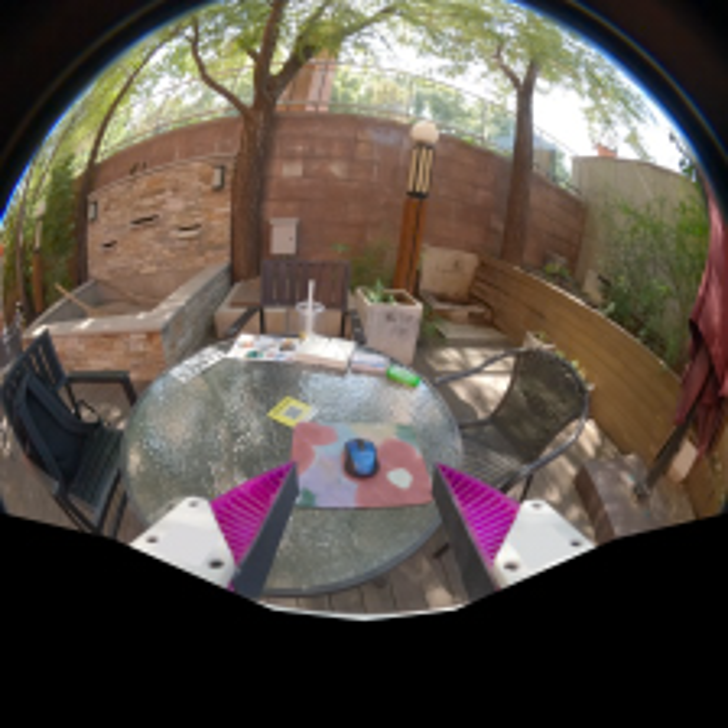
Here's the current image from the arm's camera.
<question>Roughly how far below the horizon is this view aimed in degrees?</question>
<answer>31</answer>
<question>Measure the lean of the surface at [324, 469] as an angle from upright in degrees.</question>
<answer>89</answer>
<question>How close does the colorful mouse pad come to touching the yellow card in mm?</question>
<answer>18</answer>
